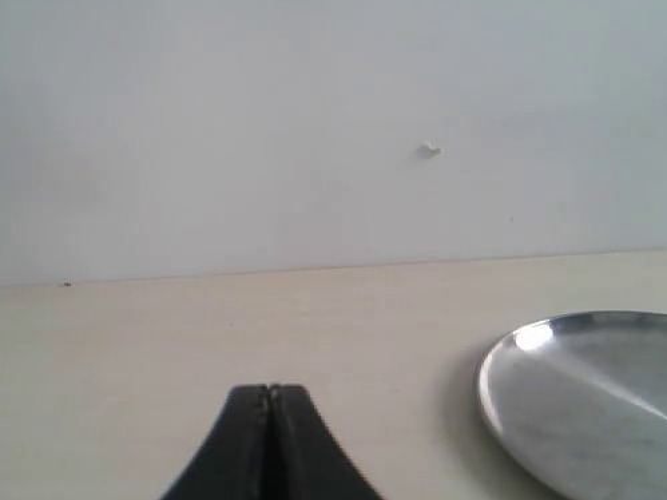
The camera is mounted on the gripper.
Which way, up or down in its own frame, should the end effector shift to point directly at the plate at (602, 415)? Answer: down
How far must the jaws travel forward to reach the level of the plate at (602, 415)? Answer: 28.3 cm
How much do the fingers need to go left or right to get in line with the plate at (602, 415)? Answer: 22.7 cm right
